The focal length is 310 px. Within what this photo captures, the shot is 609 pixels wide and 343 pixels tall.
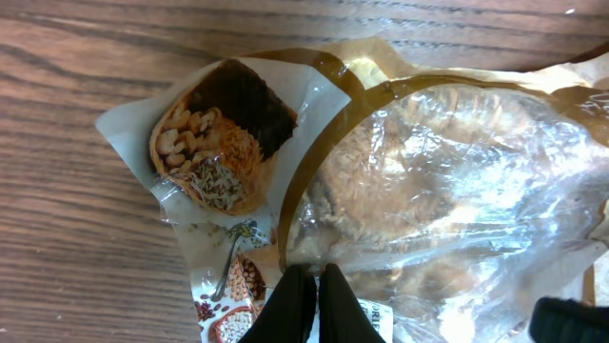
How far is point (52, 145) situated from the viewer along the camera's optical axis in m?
0.102

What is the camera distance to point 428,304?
0.102 metres

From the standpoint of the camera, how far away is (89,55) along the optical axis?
95 millimetres

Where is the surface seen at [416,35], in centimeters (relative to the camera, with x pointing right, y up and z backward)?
(3.4, 4.3, -9.5)

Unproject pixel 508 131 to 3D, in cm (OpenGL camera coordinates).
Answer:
(6.2, 1.3, -9.4)

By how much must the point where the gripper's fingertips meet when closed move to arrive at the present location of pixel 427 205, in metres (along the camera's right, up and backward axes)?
(0.039, 0.024, -0.002)

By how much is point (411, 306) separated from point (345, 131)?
0.061m

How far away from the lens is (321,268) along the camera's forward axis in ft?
0.293

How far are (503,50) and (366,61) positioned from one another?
45 millimetres

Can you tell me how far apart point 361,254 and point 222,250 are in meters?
0.041

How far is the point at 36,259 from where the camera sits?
113 millimetres

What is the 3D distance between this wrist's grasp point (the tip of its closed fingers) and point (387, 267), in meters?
0.027

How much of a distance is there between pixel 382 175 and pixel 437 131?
0.021 meters

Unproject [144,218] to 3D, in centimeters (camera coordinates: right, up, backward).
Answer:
(-5.7, -1.6, -10.9)

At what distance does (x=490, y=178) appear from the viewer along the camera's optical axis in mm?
97

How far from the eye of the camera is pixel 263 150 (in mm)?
87

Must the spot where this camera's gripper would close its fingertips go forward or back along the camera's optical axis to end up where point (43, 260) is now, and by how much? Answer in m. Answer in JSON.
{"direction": "forward", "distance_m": 0.018}

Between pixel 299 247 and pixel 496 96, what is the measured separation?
74mm

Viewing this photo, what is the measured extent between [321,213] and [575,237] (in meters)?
0.089

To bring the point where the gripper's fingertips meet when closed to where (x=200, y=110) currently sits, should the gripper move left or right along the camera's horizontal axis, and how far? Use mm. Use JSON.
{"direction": "left", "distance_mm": 27}

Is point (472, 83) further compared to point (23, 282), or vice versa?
point (23, 282)

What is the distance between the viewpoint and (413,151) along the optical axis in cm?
9.3

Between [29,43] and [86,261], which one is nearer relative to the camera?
[29,43]

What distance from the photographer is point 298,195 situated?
0.291ft
